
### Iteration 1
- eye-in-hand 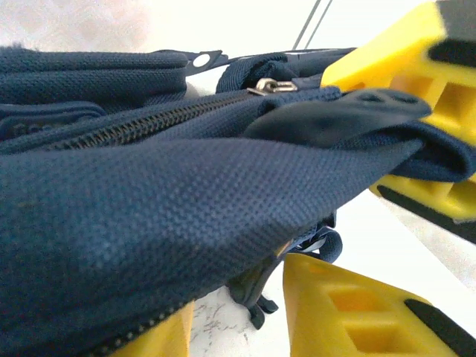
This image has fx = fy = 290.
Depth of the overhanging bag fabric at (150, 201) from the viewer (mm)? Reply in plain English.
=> From the viewpoint of this photo, the overhanging bag fabric at (150, 201) is 44 millimetres away.
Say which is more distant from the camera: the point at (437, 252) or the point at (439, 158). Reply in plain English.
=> Between the point at (437, 252) and the point at (439, 158), the more distant from the lens is the point at (437, 252).

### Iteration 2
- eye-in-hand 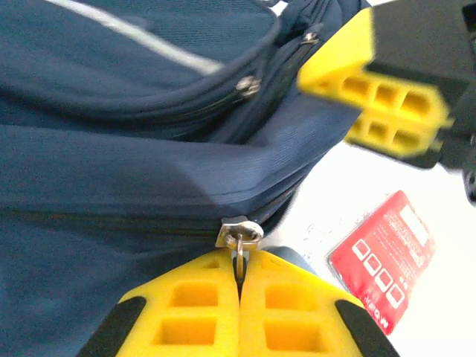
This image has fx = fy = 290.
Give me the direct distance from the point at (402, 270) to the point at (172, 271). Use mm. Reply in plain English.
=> A straight line from the point at (402, 270) to the point at (172, 271) would be 278 millimetres long.
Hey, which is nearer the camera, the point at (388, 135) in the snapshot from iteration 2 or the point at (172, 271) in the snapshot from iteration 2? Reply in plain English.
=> Comparing the point at (388, 135) in the snapshot from iteration 2 and the point at (172, 271) in the snapshot from iteration 2, the smaller distance from the camera belongs to the point at (172, 271) in the snapshot from iteration 2.

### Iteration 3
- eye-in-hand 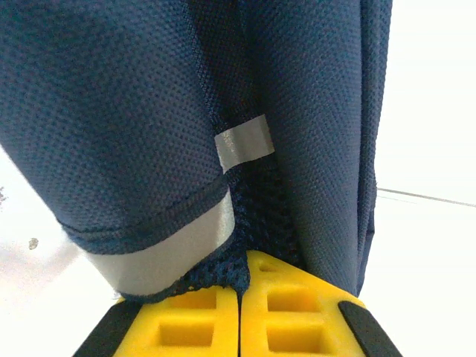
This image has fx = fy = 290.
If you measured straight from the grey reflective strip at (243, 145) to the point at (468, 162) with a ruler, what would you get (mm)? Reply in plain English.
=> Measured point to point, the grey reflective strip at (243, 145) and the point at (468, 162) are 661 millimetres apart.
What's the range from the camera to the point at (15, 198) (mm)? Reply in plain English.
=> The distance between the lens and the point at (15, 198) is 112 millimetres.

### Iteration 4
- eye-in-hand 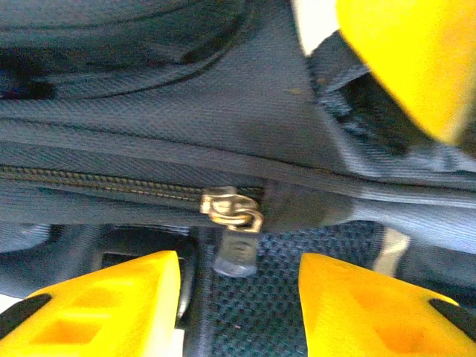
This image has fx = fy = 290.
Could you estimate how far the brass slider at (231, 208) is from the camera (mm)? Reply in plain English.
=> In this image, the depth of the brass slider at (231, 208) is roughly 94 millimetres.
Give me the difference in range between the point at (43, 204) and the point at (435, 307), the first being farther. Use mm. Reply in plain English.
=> The range offset of the point at (43, 204) beyond the point at (435, 307) is 36 millimetres.
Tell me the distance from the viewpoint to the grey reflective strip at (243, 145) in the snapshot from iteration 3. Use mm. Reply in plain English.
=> The depth at the grey reflective strip at (243, 145) in the snapshot from iteration 3 is 71 millimetres.
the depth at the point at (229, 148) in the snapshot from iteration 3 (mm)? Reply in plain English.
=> The camera sees the point at (229, 148) in the snapshot from iteration 3 at a depth of 70 millimetres.
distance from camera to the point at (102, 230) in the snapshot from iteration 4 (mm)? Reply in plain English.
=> The estimated depth of the point at (102, 230) in the snapshot from iteration 4 from the camera is 110 millimetres.
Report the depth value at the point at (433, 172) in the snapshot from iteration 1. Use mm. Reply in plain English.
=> From where the picture was taken, the point at (433, 172) in the snapshot from iteration 1 is about 80 millimetres away.
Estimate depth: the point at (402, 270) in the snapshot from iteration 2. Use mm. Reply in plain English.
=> Measured from the camera, the point at (402, 270) in the snapshot from iteration 2 is 279 millimetres away.
